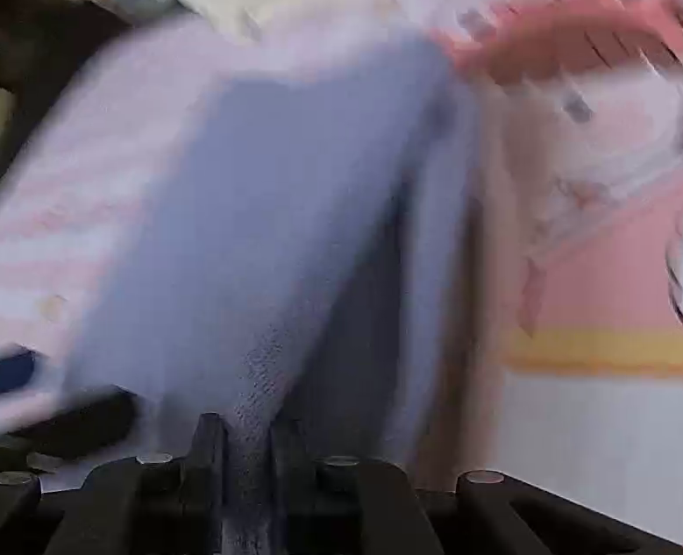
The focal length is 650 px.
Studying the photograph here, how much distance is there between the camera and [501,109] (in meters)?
0.286

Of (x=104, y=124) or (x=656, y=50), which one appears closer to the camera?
(x=656, y=50)

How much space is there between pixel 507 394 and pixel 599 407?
1.28 inches

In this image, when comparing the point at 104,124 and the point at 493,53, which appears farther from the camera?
the point at 104,124

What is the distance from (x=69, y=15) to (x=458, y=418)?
69.4cm

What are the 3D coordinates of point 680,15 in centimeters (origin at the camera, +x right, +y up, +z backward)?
(15.9, 11.6, -25.3)

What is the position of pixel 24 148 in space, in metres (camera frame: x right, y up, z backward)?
(-0.342, 0.143, -0.648)

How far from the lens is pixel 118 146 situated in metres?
0.511

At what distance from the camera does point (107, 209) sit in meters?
0.455

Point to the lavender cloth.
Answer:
(261, 236)

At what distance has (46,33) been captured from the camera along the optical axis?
2.231 ft

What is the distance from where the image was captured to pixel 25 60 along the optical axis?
66.0 centimetres

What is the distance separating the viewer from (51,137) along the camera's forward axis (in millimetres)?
646

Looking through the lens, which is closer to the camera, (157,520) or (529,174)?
(157,520)

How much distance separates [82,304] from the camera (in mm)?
395

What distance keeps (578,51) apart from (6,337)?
0.417 m

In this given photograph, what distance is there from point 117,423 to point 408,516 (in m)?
0.122

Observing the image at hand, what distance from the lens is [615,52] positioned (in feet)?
0.867
